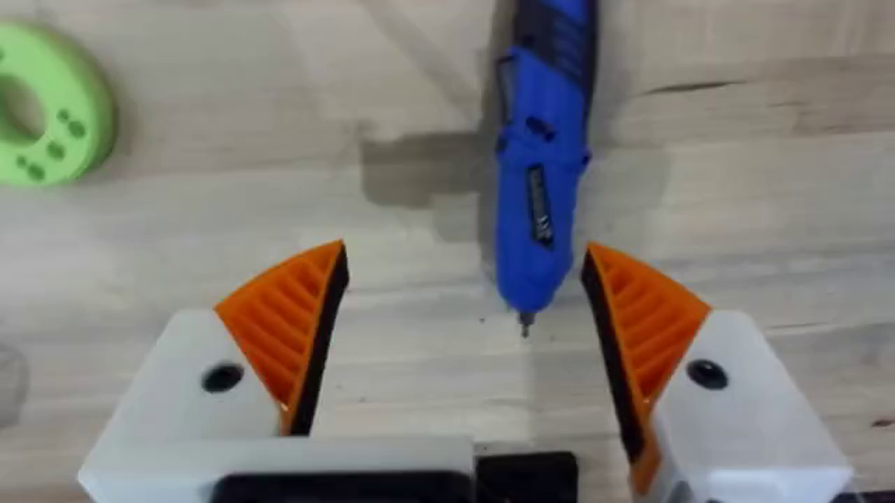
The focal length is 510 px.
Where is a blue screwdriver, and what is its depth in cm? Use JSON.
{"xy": [548, 64], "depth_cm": 26.4}
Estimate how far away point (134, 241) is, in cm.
33.3
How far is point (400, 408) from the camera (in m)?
0.390
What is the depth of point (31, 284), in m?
0.343
